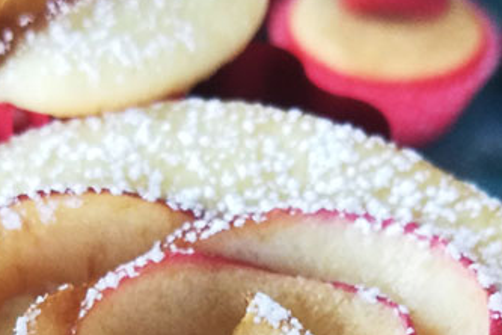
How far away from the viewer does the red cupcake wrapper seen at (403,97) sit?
30.9 centimeters

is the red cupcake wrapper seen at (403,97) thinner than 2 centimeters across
Nope

